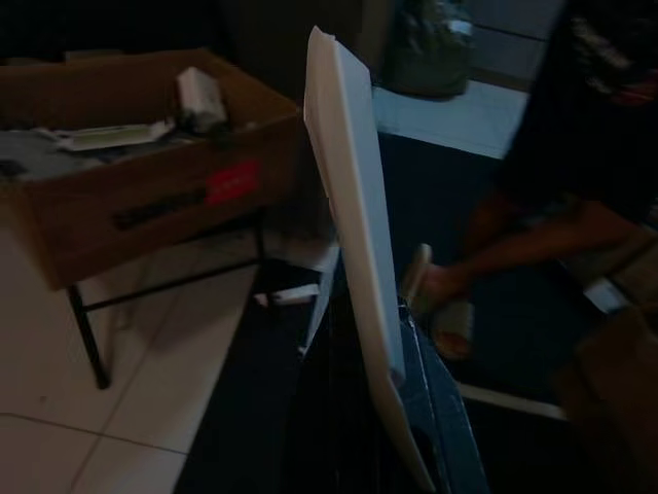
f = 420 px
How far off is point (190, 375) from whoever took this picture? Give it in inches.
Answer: That's 34.8 in.
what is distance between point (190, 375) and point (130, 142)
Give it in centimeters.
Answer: Roughly 49.5 cm in a straight line.
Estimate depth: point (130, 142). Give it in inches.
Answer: Looks like 25.5 in.
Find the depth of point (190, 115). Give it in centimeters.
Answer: Its depth is about 74.7 cm.
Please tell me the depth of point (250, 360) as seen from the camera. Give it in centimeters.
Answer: It's 92.5 cm away.
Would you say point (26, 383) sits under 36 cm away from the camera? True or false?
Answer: False
